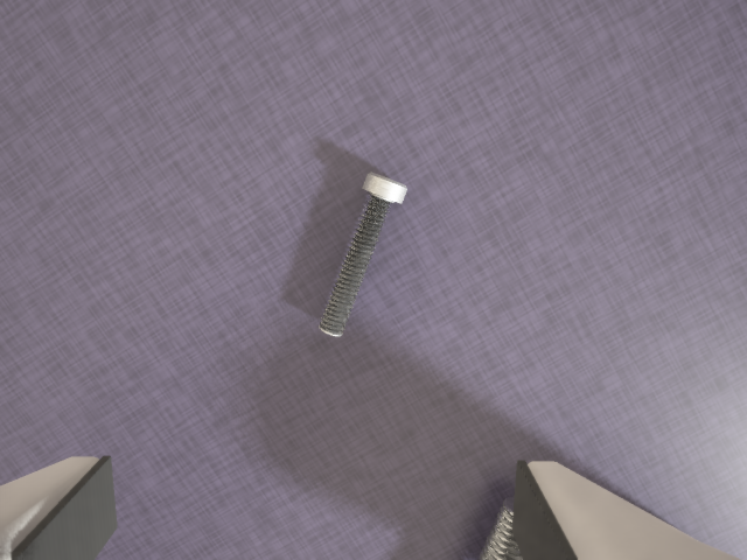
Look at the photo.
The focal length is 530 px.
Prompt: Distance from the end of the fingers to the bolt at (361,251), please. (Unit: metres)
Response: 0.142 meters

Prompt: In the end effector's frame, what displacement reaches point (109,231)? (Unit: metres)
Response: Left by 0.111 meters, up by 0.034 meters and forward by 0.156 meters

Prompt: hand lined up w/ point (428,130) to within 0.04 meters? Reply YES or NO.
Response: NO

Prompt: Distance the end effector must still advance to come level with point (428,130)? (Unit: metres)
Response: 0.153 meters

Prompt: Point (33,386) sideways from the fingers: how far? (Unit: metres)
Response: Left by 0.155 meters

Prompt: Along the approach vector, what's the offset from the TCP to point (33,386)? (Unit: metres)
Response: 0.155 meters

